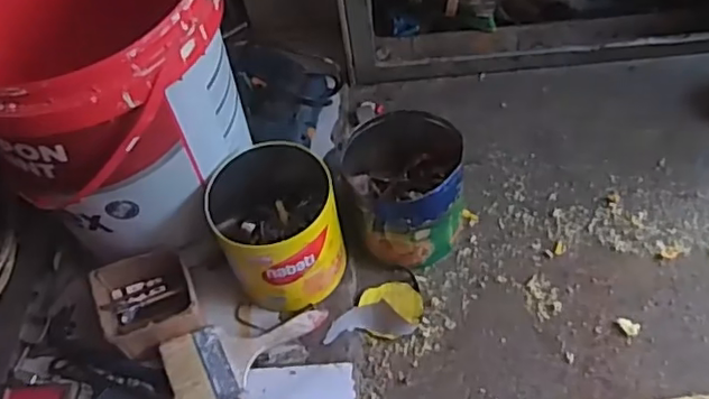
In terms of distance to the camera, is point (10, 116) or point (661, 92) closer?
point (10, 116)

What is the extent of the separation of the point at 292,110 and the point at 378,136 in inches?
5.67

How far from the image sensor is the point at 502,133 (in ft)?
3.197

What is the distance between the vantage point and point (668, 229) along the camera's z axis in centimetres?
84.9

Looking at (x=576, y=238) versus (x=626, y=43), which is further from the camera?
(x=626, y=43)

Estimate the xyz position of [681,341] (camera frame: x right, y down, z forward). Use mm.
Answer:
(382, 166, 767)

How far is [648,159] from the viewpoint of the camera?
0.925 metres

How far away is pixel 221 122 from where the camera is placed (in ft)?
2.487

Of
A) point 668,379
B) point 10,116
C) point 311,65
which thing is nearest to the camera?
point 10,116

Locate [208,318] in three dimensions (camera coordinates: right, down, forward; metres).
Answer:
(-0.178, 0.146, 0.799)

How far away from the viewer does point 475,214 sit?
0.895 metres

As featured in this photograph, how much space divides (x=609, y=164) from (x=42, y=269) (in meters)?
0.783

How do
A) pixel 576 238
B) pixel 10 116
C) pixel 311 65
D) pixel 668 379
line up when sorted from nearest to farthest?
pixel 10 116
pixel 668 379
pixel 576 238
pixel 311 65

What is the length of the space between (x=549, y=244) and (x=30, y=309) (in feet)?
2.195

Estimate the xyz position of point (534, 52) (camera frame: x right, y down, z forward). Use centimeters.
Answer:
(28.1, -23.0, 102.3)

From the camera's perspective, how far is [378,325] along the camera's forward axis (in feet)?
2.662

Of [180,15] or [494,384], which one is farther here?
[494,384]

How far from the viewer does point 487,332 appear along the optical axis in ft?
2.626

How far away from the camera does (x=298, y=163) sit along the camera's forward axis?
873mm

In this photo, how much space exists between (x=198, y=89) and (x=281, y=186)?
0.210m

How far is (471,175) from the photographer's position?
934 millimetres

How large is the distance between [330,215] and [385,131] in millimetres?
173

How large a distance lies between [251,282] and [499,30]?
1.889ft
